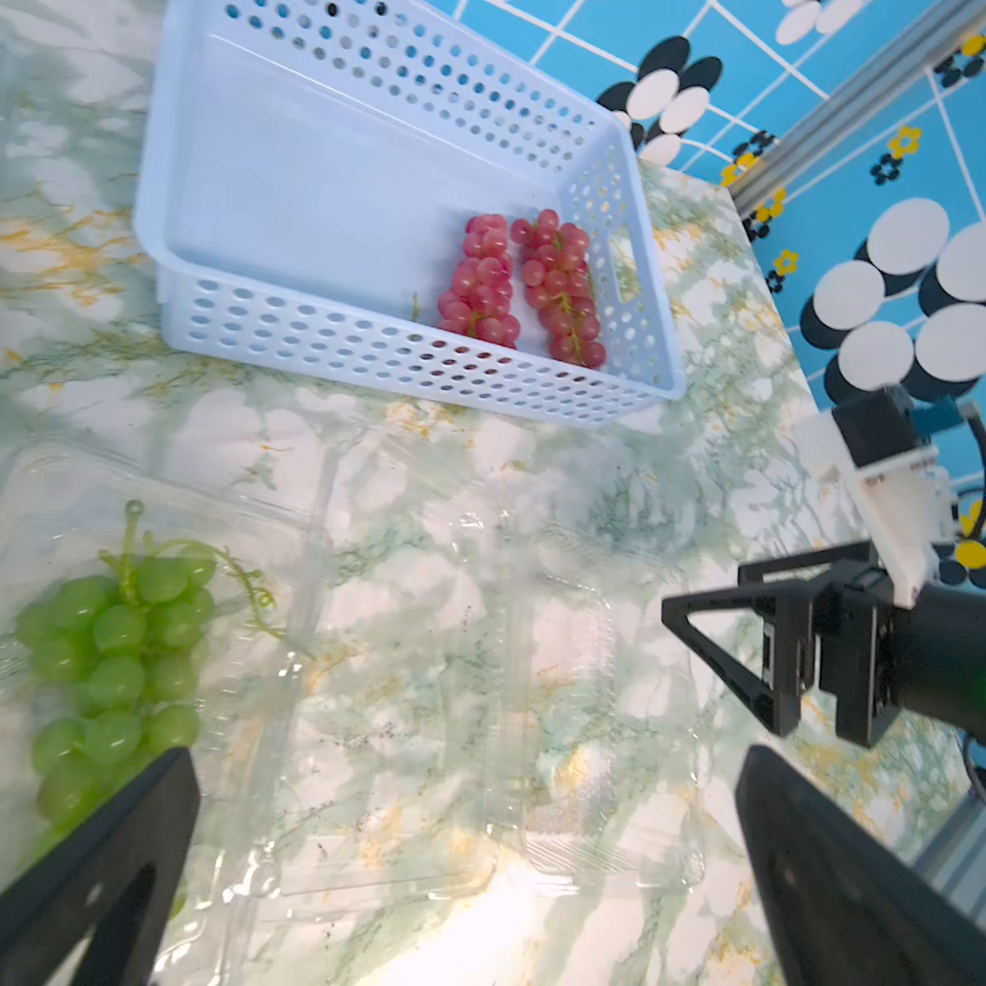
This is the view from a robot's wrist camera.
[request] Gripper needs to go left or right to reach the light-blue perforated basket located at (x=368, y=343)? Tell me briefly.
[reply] Left, judging by the image.
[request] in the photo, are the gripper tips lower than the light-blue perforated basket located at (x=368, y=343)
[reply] Yes.
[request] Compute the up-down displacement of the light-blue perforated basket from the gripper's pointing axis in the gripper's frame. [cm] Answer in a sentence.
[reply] Nudge it 0.7 centimeters up.
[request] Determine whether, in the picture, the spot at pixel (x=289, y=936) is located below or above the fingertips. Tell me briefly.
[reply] In the picture, the spot at pixel (x=289, y=936) is below the fingertips.
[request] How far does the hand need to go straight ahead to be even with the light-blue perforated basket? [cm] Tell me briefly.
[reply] Estimated 23.5 centimeters.
